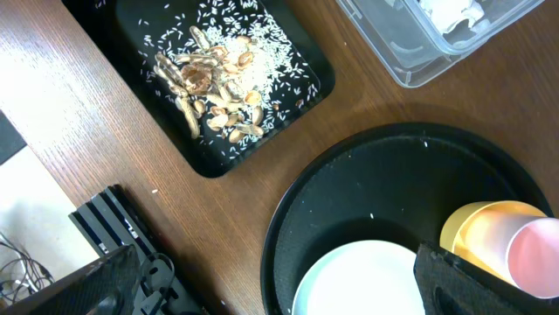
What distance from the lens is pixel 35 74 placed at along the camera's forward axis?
342 mm

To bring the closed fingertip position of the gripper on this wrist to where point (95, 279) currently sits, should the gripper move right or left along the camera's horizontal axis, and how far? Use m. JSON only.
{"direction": "left", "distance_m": 0.047}

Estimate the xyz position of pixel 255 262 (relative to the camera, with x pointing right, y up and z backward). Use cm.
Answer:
(-3.2, -13.3, -36.0)

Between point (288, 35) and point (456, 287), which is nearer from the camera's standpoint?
point (456, 287)

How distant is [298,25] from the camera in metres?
0.337

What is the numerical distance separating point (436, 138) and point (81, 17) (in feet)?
1.475

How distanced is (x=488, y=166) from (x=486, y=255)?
0.399 ft

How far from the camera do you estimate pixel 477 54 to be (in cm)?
35.0

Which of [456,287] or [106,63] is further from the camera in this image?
[106,63]

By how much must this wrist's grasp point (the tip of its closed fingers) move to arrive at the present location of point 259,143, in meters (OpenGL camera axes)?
(-0.023, 0.051, -0.241)

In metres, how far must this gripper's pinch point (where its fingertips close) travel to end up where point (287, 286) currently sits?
0.293

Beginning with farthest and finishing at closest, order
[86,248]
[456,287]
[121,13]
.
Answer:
[86,248] → [121,13] → [456,287]

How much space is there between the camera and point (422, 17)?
0.248 m

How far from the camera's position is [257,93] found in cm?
34.3

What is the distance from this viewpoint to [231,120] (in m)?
0.344

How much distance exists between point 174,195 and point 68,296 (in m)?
0.302

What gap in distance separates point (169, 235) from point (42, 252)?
1252 mm

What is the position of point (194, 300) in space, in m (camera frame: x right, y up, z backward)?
(-0.101, -0.167, -0.331)

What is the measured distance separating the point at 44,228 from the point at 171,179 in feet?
4.044

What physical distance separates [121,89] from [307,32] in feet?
0.777

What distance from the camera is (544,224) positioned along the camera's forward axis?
26.7 centimetres

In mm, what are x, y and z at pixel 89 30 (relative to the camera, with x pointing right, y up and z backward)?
(-227, 153, -334)

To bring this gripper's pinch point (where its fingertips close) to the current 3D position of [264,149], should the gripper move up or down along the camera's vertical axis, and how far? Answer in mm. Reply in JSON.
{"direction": "up", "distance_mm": 45}

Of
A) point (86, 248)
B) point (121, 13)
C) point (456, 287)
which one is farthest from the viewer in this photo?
point (86, 248)

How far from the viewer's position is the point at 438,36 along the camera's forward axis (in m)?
0.248

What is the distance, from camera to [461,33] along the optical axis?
328 mm

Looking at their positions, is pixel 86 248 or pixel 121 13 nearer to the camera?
pixel 121 13
